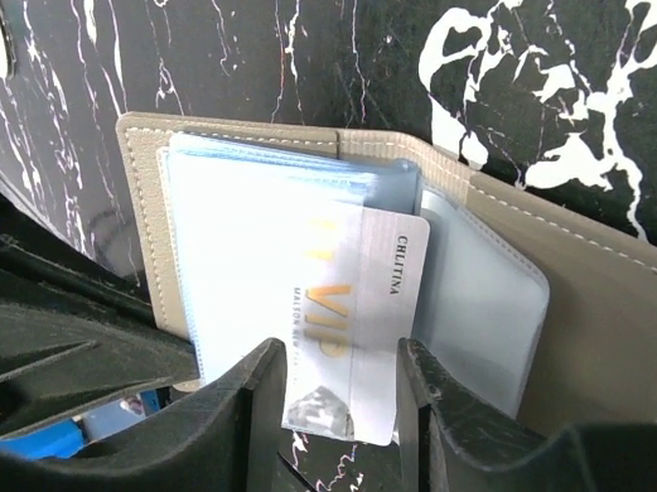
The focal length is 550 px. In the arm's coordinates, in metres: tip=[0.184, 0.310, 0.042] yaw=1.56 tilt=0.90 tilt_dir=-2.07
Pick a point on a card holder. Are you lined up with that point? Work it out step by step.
Card holder: pixel (646, 310)
Spot straight below the gripper: (362, 337)
Error right in the image ~ 0.065 m
Error up in the image ~ 0.032 m
Image right, in the arm's axes = (cos(yaw), sin(yaw)) = (cos(1.56), sin(1.56)) = (0.011, 1.000)
Image up, in the arm's axes = (-sin(yaw), cos(yaw)) = (-1.000, 0.011)
Move = error right * image right + error up * image up = 0.065 * (0.011, 1.000) + 0.032 * (-1.000, 0.011) = (-0.031, 0.065) m
Target = tip + move = (0.184, 0.310) + (-0.031, 0.065) = (0.153, 0.375) m
Length of the move = sqrt((-0.031)**2 + 0.065**2) = 0.072 m
Lined up (within 0.02 m)? 0.072 >= 0.02, so no
